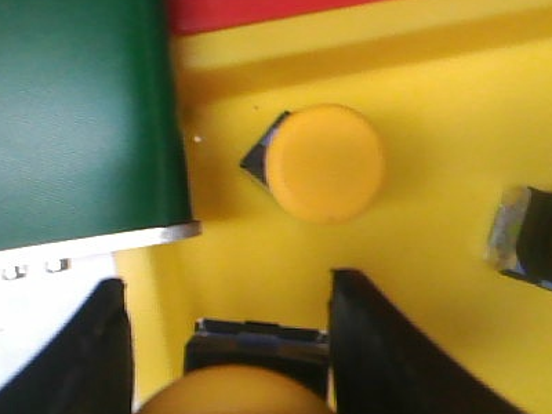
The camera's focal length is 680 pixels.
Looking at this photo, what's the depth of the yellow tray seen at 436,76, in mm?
291 mm

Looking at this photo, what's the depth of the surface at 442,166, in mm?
293 mm

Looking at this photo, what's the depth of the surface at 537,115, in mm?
298 mm

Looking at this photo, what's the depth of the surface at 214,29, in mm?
250 mm

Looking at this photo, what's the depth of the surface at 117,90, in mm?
207 mm

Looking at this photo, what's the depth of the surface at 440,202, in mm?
293 mm

